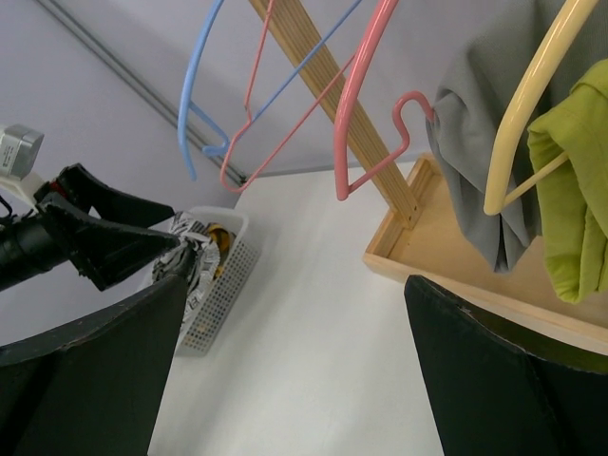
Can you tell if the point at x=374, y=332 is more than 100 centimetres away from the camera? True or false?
false
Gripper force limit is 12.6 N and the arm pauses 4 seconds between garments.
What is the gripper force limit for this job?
12.6 N
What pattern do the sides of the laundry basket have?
Small holes in a grid
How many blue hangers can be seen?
One
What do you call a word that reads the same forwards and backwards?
A palindrome
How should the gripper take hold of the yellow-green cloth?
Pinch a fold of the fabric gently and lift slowly so it doesn't snag on the hanger.
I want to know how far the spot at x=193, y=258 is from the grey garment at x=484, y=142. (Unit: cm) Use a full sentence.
The distance separating the spot at x=193, y=258 and the grey garment at x=484, y=142 is roughly 60.3 centimetres.
